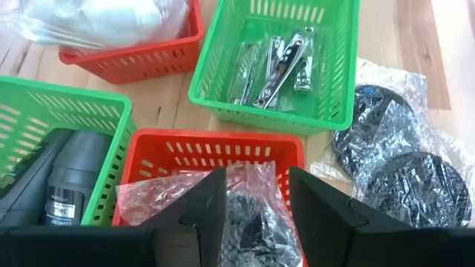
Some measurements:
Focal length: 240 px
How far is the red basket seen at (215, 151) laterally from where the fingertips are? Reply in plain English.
2.7 centimetres to the left, roughly.

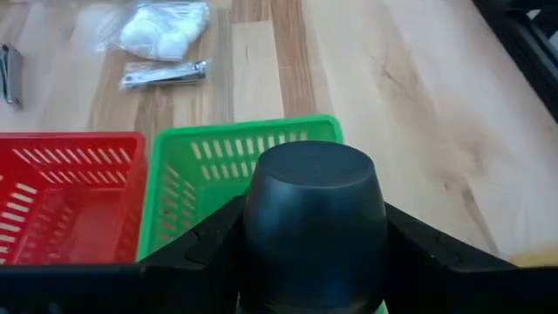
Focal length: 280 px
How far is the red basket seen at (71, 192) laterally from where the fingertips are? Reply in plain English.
17.0 centimetres to the left, roughly.

